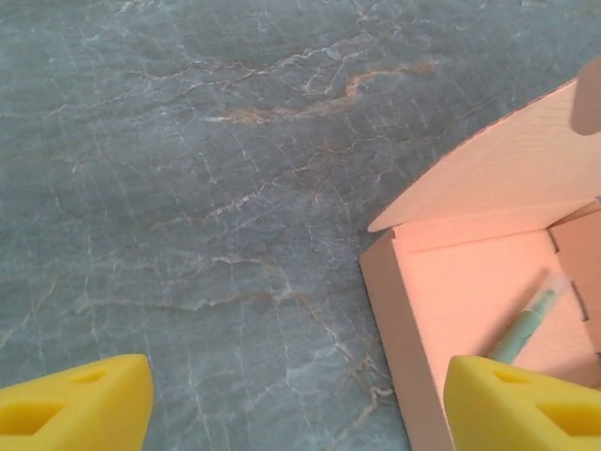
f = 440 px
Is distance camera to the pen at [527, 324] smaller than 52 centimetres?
Yes.
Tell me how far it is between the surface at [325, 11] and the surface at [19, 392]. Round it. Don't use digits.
Twenty-nine centimetres.
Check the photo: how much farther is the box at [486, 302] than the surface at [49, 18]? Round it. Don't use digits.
Three centimetres.
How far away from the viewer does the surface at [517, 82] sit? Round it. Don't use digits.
Thirty-four centimetres.
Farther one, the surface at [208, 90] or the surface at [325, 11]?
The surface at [325, 11].
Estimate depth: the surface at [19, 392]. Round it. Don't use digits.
Seven centimetres.
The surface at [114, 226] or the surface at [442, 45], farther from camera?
The surface at [442, 45].
